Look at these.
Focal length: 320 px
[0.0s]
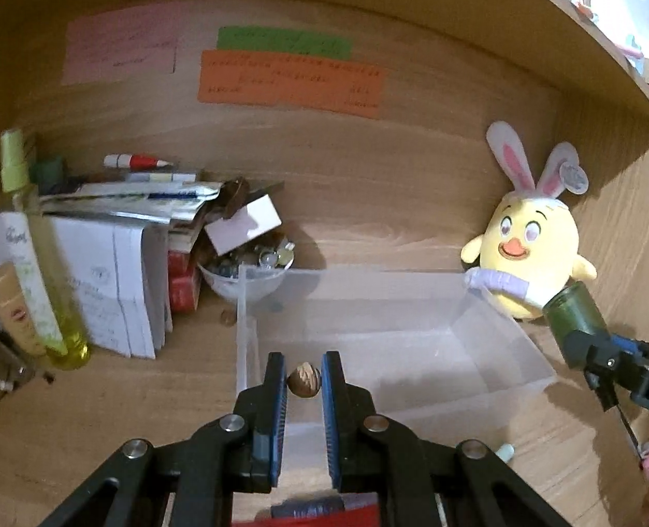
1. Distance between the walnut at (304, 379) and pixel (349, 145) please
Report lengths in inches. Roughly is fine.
12 in
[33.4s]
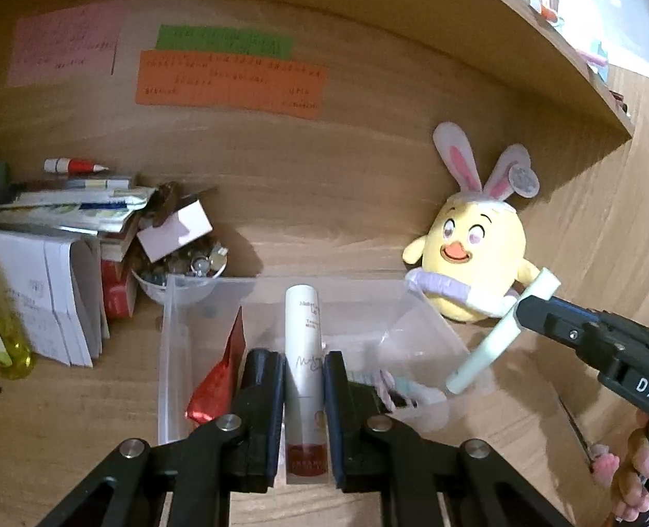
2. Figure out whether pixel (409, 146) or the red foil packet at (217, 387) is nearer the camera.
The red foil packet at (217, 387)
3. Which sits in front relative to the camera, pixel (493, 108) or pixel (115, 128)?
Pixel (115, 128)
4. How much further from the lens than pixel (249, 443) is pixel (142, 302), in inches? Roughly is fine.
10 in
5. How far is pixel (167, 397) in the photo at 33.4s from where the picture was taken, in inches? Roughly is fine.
6 in
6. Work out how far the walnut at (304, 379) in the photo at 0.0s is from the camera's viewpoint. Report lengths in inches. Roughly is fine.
5 in
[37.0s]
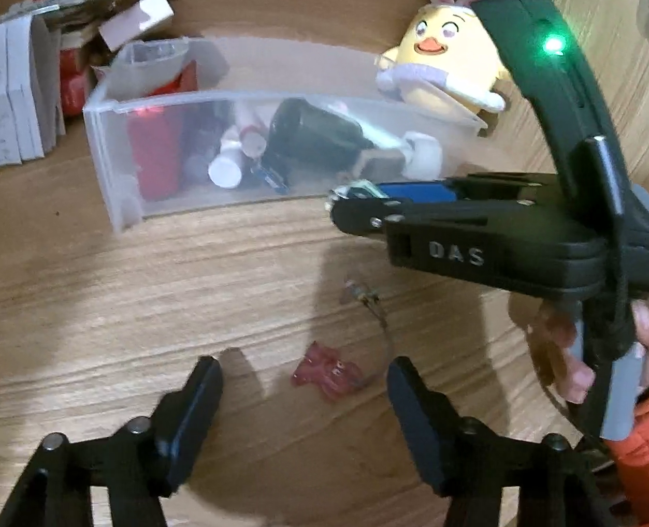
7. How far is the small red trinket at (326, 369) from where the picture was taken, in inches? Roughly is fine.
5 in
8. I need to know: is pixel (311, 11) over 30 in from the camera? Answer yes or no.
No
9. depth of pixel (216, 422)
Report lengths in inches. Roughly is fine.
4 in
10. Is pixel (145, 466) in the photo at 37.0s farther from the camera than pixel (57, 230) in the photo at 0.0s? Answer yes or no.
No
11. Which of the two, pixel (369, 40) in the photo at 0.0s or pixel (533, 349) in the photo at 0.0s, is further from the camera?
Pixel (369, 40) in the photo at 0.0s
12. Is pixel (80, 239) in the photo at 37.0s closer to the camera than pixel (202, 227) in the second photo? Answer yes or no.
Yes
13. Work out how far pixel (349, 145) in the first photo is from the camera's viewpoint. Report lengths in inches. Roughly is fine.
14 in
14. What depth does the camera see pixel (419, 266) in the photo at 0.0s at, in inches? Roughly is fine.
19 in
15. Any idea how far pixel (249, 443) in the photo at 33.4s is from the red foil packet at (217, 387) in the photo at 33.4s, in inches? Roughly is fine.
6 in
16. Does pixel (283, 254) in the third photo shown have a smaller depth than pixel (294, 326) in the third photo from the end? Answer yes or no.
Yes
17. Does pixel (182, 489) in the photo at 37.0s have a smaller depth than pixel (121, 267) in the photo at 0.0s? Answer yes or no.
Yes
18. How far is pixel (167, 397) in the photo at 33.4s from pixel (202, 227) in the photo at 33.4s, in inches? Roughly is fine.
7 in
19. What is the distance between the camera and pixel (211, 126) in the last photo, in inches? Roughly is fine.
5 in
